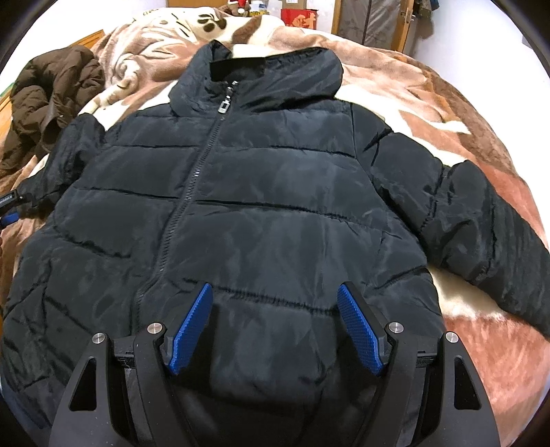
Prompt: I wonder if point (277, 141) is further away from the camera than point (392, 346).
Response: Yes.

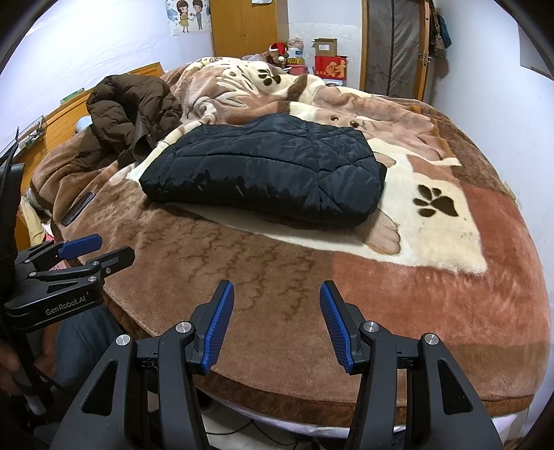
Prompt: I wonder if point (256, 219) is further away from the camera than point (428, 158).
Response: No.

